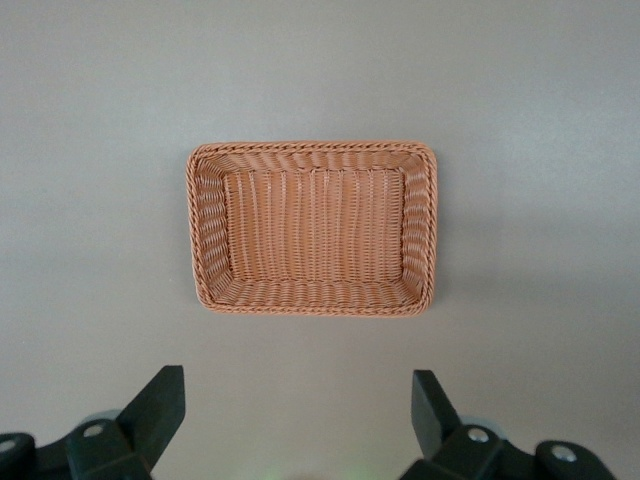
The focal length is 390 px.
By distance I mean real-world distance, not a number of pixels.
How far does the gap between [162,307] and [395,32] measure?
556 mm

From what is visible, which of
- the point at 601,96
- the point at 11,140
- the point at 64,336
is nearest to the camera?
the point at 601,96

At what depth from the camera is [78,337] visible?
0.660m

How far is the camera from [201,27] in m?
0.559

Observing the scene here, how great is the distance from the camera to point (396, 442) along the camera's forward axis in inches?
25.82

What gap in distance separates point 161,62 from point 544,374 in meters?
0.767

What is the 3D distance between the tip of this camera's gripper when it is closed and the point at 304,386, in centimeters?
51.7

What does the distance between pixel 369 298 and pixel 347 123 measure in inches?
10.27

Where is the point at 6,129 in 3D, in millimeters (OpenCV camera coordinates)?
(-497, -180, 604)

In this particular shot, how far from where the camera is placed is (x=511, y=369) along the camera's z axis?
0.620 m

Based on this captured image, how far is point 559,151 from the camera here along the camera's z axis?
0.559m

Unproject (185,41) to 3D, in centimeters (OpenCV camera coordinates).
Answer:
(-20.2, -29.8, 56.4)

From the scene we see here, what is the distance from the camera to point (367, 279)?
0.608 m

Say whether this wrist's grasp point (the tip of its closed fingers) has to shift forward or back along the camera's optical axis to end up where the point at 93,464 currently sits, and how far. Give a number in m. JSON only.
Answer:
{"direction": "back", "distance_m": 0.072}

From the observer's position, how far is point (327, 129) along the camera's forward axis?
22.61 inches

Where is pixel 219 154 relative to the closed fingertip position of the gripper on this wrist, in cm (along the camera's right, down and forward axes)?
(-13.4, -18.7, 37.3)

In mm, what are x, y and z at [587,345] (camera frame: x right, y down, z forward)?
(417, 160, 605)

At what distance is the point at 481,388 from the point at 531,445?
0.439 ft

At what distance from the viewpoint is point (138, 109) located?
0.586m

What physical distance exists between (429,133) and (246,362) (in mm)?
466

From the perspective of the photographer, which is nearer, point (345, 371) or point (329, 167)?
point (329, 167)

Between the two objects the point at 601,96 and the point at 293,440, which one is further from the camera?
the point at 293,440

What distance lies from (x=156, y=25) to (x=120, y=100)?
122mm

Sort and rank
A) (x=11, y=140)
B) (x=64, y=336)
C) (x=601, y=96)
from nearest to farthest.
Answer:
(x=601, y=96), (x=11, y=140), (x=64, y=336)

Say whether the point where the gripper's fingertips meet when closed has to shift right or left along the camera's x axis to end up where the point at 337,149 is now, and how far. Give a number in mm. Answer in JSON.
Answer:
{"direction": "right", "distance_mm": 30}

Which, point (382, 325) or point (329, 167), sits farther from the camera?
point (382, 325)

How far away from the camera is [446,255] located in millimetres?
596
